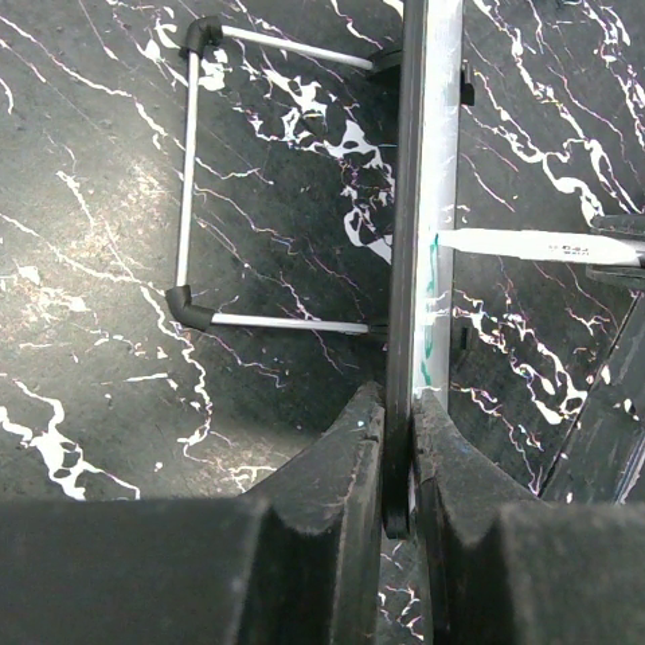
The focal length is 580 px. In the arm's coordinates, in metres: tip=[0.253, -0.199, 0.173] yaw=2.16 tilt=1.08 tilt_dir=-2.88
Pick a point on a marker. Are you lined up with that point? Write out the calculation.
Marker: at (528, 245)
Going straight down, the gripper lands at: (229, 393)
Error right in the image ≈ 0.060 m
Error up in the image ≈ 0.052 m
Image right, in the arm's axes = (cos(yaw), sin(yaw)) = (cos(2.16), sin(2.16)) = (-0.556, 0.831)
Image up, in the arm's axes = (-sin(yaw), cos(yaw)) = (-0.831, -0.556)
Move = error right * image right + error up * image up = 0.060 * (-0.556, 0.831) + 0.052 * (-0.831, -0.556) = (-0.077, 0.021) m
Goal = tip + move = (0.253, -0.199) + (-0.077, 0.021) = (0.176, -0.178) m
Length of the move = sqrt((-0.077)^2 + 0.021^2) = 0.080 m
Lined up (within 0.02 m)? 0.080 >= 0.02, so no
